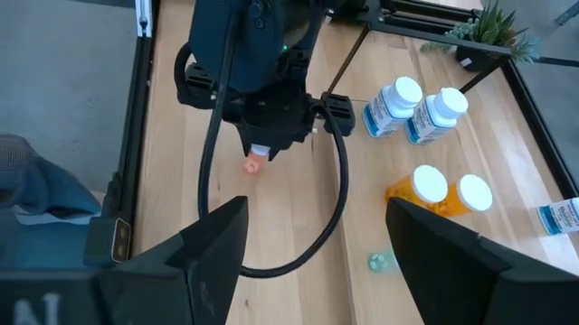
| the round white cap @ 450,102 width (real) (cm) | 3.9 |
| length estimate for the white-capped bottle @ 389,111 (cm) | 8.9 |
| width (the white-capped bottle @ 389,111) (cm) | 5.0 |
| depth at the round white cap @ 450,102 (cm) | 37.5 |
